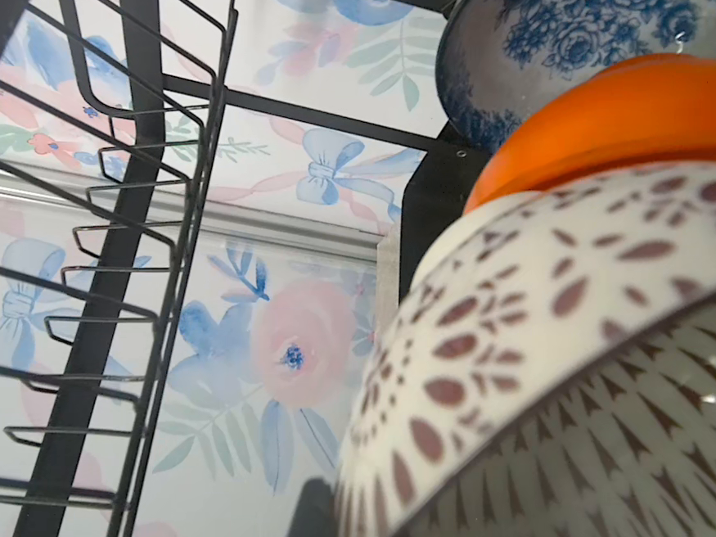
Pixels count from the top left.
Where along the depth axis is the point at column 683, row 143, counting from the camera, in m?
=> 0.110 m
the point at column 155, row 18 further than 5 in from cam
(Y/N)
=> Y
